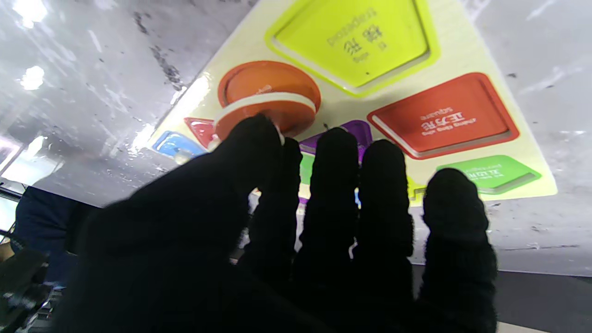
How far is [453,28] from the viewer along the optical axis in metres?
0.08

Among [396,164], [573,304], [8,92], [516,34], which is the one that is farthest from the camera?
[573,304]

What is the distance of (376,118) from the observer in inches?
4.78

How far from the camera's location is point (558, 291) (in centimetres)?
32.3

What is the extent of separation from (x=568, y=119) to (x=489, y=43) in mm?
56

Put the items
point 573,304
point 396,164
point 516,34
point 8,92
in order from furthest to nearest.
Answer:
point 573,304, point 8,92, point 396,164, point 516,34

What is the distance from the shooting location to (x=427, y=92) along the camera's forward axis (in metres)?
0.10

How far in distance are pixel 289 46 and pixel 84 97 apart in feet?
0.49

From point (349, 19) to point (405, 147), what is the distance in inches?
3.07

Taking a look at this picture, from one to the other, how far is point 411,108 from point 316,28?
0.06 meters

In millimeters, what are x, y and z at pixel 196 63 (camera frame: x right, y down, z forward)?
(-46, -46, 115)

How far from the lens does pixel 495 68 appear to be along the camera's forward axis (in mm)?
88

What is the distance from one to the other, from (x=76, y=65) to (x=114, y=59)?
30 millimetres

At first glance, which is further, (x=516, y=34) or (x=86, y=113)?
(x=86, y=113)

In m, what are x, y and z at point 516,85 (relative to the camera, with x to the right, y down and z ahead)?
(0.081, -0.029, 0.093)

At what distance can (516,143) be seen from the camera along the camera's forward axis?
11.7 cm

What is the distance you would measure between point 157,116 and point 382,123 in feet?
0.46

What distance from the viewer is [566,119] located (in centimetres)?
10.1

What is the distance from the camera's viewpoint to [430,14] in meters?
0.08

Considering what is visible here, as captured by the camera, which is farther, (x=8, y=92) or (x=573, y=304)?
(x=573, y=304)

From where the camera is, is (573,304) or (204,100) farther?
(573,304)

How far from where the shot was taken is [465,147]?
126 mm

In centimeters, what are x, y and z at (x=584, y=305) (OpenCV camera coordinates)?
(35.8, 18.0, 30.6)
